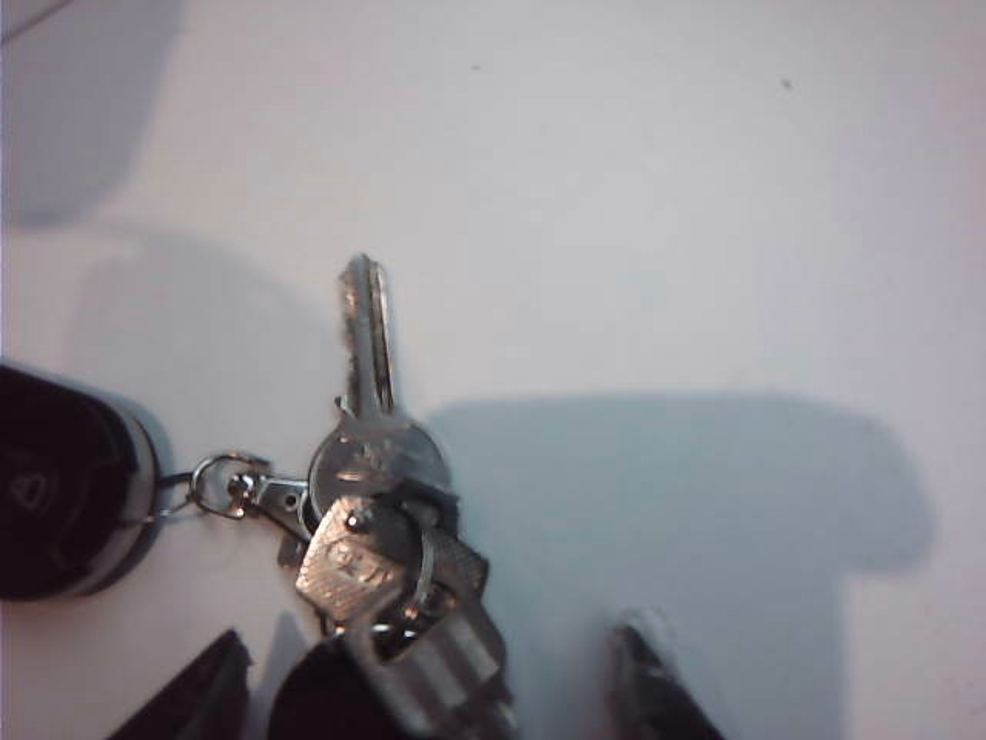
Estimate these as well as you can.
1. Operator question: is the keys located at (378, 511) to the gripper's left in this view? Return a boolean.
true
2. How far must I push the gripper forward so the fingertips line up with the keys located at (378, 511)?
2.0cm
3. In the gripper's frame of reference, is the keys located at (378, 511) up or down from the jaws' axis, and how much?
up: 0.5cm
